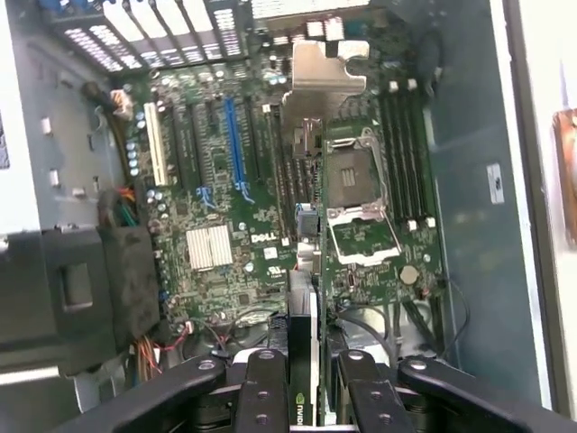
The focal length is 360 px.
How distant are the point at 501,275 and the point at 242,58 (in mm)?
323

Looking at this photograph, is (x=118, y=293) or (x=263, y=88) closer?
(x=118, y=293)

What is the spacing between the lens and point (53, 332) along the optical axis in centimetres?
23.6

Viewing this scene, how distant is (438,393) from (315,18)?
0.361 metres

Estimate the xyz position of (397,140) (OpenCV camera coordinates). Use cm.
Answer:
(11.9, -8.7, 38.5)

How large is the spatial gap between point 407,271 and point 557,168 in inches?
8.90

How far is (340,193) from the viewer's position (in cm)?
38.3

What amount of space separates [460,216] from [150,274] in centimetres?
30.6

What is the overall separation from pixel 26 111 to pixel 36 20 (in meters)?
0.080

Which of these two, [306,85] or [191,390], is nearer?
[191,390]

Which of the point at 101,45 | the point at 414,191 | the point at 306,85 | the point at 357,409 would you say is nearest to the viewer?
the point at 357,409

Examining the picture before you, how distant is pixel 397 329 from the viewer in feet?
1.322

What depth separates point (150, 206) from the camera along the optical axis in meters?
0.378

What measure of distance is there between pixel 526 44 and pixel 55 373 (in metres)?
0.397

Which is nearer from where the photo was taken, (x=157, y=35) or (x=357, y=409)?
(x=357, y=409)

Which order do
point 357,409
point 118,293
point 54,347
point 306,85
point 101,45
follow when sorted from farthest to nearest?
point 101,45 → point 118,293 → point 54,347 → point 306,85 → point 357,409

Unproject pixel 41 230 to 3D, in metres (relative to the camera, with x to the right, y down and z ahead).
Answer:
(-0.166, 0.007, 0.237)

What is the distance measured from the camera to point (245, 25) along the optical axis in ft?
1.109

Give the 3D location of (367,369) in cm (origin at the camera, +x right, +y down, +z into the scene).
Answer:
(2.2, 4.1, 9.6)

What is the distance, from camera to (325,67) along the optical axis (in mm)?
117

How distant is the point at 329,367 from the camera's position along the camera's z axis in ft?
0.373

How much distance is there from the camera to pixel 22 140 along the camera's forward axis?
23.4 centimetres

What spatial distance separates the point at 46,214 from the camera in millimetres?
244
